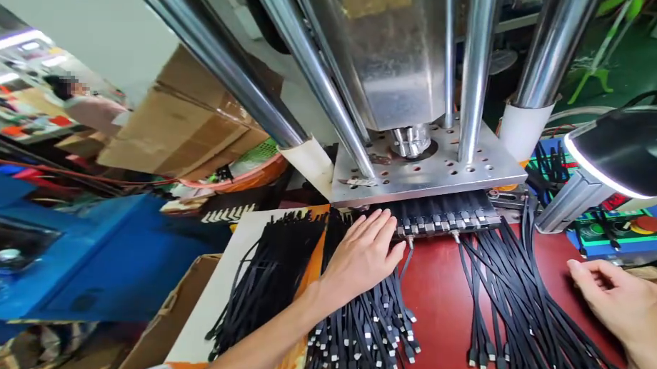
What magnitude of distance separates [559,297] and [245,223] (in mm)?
676

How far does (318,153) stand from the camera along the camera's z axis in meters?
0.419

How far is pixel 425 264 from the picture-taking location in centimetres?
36.5

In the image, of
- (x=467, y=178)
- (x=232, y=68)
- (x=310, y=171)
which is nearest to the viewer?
(x=467, y=178)

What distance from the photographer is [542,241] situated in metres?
0.308

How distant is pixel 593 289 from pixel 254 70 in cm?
58.4

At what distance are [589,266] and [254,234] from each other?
637mm

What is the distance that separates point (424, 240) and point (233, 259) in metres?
0.416

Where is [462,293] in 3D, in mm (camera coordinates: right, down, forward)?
(210, 231, 300)

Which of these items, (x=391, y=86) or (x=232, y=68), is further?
(x=232, y=68)

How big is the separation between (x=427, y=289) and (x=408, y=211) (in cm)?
17.7

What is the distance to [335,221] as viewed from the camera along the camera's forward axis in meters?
0.537

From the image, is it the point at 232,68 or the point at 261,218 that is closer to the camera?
the point at 232,68

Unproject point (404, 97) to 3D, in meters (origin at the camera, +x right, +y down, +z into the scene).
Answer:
(0.089, -0.130, 0.253)

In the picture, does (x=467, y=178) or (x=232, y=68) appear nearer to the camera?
(x=467, y=178)

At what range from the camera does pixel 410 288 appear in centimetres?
34.4

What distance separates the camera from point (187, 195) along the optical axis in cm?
87.4

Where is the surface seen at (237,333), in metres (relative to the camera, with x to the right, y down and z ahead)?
(-0.132, 0.298, 0.357)

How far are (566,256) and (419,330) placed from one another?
0.289m

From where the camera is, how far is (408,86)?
0.242 meters

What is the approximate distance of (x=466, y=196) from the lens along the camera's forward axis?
1.125 feet

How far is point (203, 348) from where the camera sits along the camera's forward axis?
1.354 ft

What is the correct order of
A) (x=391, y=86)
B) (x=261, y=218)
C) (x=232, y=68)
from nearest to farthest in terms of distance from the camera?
(x=391, y=86) → (x=232, y=68) → (x=261, y=218)
